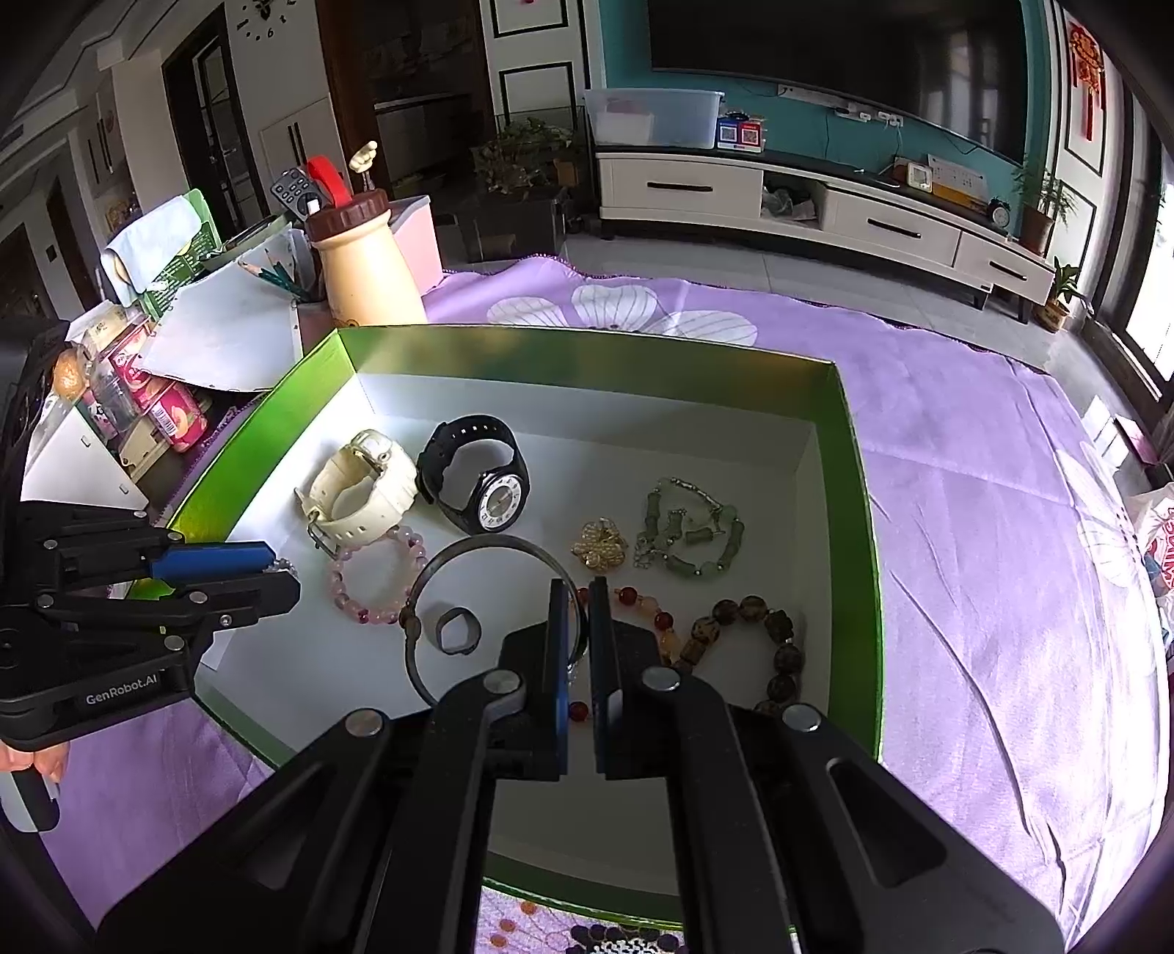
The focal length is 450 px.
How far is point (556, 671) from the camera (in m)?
0.083
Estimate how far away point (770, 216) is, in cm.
136.7
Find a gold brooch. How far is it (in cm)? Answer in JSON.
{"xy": [601, 548], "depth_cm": 19.7}
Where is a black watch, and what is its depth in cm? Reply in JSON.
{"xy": [495, 505], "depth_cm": 20.8}
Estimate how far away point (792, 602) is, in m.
0.176
